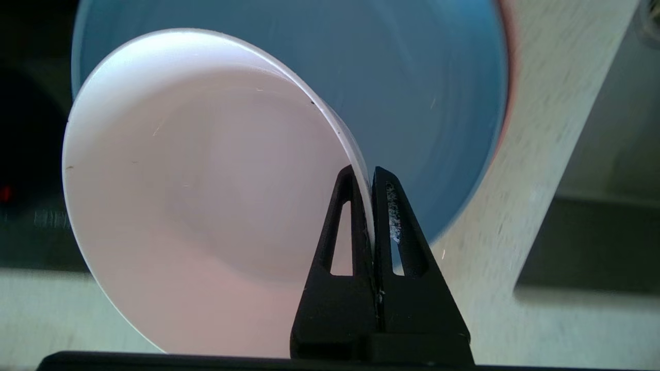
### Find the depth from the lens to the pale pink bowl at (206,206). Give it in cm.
18.7 cm

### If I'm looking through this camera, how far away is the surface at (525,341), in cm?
29.7 cm

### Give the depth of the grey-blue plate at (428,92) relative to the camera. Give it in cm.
20.0 cm

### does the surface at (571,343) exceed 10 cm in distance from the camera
Yes

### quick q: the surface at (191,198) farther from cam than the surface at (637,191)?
No

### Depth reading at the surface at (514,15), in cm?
20.0 cm

